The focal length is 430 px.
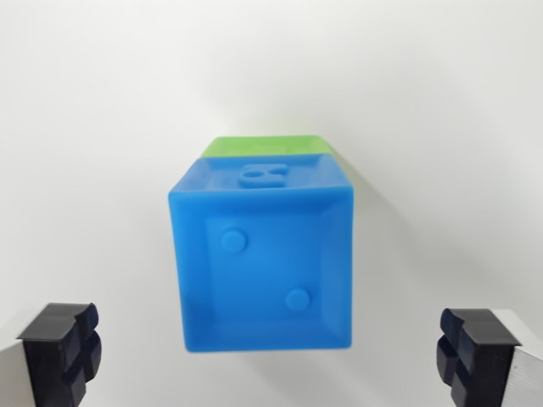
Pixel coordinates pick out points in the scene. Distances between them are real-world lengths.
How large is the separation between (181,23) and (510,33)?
16.0 cm

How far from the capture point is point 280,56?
213mm

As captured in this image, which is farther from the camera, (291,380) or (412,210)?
(291,380)

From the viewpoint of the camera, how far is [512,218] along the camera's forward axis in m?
0.238

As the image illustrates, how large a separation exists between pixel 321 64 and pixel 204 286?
134 mm

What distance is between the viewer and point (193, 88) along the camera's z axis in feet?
0.712

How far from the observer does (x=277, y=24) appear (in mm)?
209

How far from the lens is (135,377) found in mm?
264

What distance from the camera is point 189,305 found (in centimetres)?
13.2

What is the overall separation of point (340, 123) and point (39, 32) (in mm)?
154

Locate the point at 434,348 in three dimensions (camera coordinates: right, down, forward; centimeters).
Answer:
(9.4, 8.6, 26.0)

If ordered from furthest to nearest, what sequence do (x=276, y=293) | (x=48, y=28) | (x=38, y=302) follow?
(x=38, y=302) > (x=48, y=28) > (x=276, y=293)

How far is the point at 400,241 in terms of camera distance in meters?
0.241

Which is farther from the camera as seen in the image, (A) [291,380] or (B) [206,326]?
(A) [291,380]

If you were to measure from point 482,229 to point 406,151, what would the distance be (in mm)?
63

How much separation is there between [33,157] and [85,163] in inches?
1.04

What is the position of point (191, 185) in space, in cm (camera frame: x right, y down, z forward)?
(-2.6, -0.6, 13.0)

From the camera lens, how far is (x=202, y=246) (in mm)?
128

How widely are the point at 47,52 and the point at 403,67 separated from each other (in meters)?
0.175

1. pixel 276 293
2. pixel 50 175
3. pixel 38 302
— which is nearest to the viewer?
pixel 276 293

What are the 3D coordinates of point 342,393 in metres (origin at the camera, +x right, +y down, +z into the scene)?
(0.040, 0.117, 0.269)

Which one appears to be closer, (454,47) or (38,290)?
(454,47)

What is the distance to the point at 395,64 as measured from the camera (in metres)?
0.215
